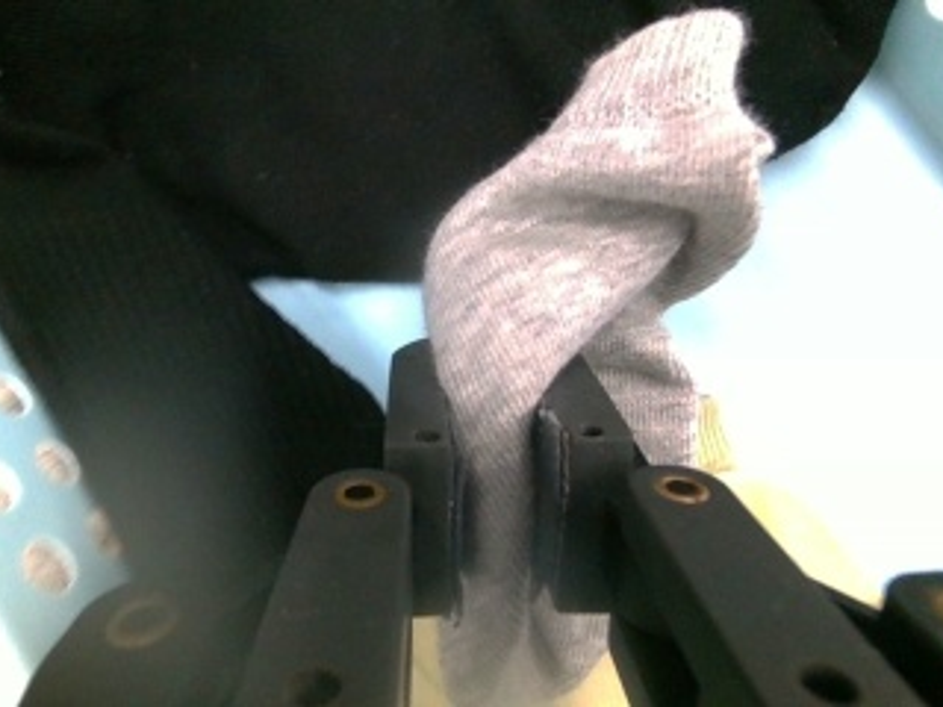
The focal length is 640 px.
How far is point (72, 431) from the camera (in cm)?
11.8
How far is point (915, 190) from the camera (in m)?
0.153
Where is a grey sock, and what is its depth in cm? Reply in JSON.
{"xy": [608, 225], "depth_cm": 9.1}
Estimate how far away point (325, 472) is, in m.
0.144
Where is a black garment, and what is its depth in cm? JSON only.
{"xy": [169, 148], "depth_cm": 15.3}
